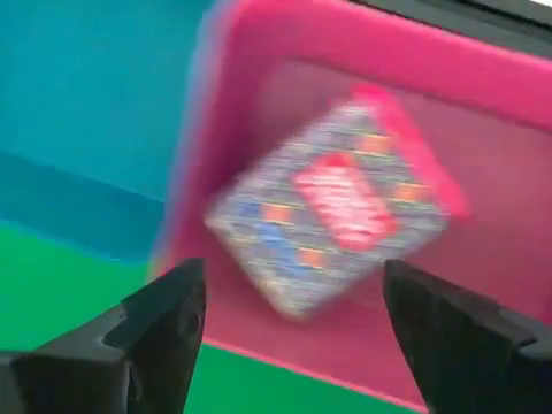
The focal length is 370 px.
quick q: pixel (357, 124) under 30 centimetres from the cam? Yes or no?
Yes.
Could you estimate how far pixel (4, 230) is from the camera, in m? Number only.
0.218
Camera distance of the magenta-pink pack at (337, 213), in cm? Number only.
14.7
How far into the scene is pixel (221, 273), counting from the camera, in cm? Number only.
16.2
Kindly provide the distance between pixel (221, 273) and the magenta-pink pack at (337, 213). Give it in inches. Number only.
2.2
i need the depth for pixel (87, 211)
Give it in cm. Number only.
17.9
